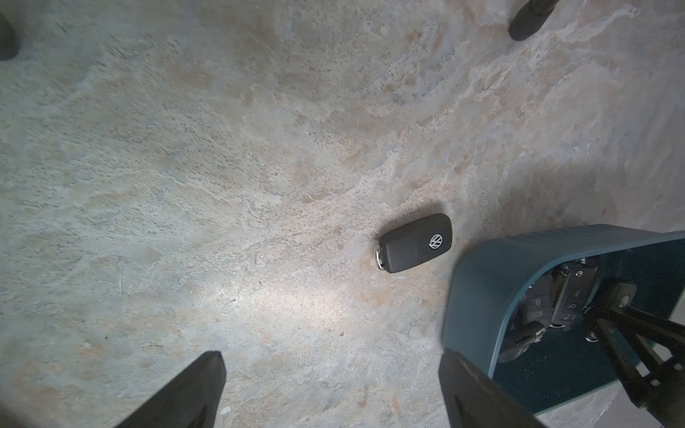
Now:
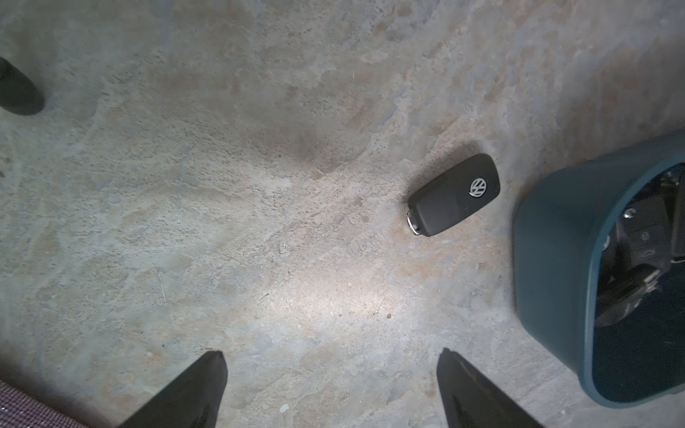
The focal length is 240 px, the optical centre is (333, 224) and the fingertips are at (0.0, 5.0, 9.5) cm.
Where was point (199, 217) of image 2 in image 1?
[179, 214]
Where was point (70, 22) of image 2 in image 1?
out of view
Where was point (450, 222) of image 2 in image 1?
[409, 264]
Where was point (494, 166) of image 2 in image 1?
[451, 225]
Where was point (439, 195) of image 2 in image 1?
[406, 241]
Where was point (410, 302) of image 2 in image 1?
[362, 324]
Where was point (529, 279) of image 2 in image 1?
[457, 320]
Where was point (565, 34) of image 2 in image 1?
[517, 138]
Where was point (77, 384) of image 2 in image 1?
out of view
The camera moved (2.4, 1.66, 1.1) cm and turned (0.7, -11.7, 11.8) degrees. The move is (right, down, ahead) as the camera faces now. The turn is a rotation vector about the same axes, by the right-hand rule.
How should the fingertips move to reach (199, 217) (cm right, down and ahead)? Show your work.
Match in image 1: (179, 214)
Lens distortion: small
Corrected for the turn = (179, 214) rotated by (-0.7, 11.7, -11.8) degrees = (242, 242)
Parallax in x = 242 − 199 = 43 px
Pixels from centre = 242 − 333 = -91 px
Depth = (focal length × move right − pixels from centre × move ahead) ÷ parallax = (240 × 2.4 − (-91) × 1.1) ÷ 43 = (576 − (-100.1)) ÷ 43 = 676.1 ÷ 43 = 15.7 cm
Right of the camera = (x − centre x) × depth ÷ focal length = (199 − 333) × 15.7 ÷ 240 = -8.8 cm
Down from the camera = (y − centre y) × depth ÷ focal length = (217 − 224) × 15.7 ÷ 240 = -0.5 cm
From the fingertips = (right, down, depth) − fingertips = (-8.8, -0.5, 15.7) − (0.0, 5.0, 9.5) = (-8.8, -5.5, 6.2) cm
If I closed now, would that point be between the fingertips? no
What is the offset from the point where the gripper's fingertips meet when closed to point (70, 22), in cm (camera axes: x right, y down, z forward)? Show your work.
Match in image 1: out of view, so can't triangulate
Estimated depth ≈ 12.3 cm
Right of the camera ≈ -13.4 cm
Down from the camera ≈ -9.8 cm
From the fingertips = (right, down, depth) − fingertips = (-13.4, -9.8, 12.3) − (0.0, 5.0, 9.5) = (-13.4, -14.8, 2.8) cm
If I closed now, would that point be between the fingertips? no
